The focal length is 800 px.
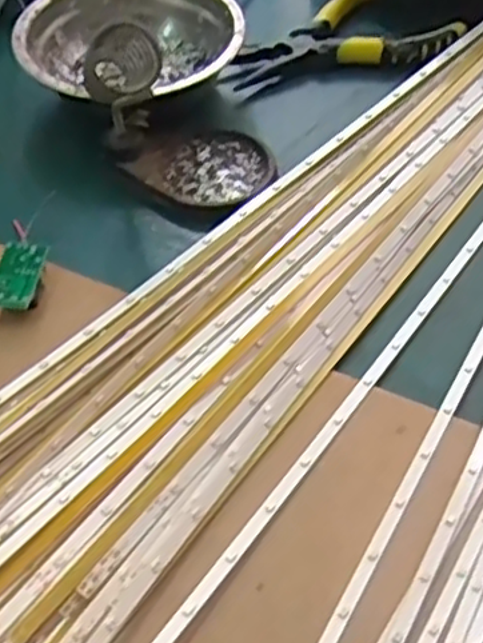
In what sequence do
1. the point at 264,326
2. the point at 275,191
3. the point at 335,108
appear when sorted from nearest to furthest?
the point at 264,326, the point at 275,191, the point at 335,108

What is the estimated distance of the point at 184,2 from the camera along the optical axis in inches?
19.29

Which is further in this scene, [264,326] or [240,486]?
[264,326]

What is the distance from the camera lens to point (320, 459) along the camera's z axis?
12.73 inches

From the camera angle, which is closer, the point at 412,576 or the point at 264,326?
the point at 412,576

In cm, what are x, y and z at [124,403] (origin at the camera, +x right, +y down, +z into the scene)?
(-4.9, 3.4, 33.8)

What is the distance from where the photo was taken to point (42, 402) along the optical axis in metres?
0.336

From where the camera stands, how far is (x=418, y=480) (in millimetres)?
318

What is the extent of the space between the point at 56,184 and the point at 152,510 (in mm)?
201

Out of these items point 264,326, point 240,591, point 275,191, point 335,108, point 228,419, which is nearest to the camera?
point 240,591

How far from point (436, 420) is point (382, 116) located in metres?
0.192

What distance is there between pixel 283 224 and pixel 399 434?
0.400 ft

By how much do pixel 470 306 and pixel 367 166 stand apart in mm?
95

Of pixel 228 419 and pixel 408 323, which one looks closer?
pixel 228 419

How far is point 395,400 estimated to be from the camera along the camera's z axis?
1.132 feet

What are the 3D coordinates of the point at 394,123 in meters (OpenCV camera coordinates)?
(0.083, -0.108, 0.440)

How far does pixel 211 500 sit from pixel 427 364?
0.118m

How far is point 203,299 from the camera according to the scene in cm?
36.7

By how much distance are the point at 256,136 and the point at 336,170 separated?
0.215ft

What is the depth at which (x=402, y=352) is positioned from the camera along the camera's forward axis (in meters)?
0.362

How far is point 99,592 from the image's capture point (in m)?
0.285

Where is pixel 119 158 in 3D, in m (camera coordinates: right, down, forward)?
(-0.065, -0.087, 0.435)

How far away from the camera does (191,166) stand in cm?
43.9
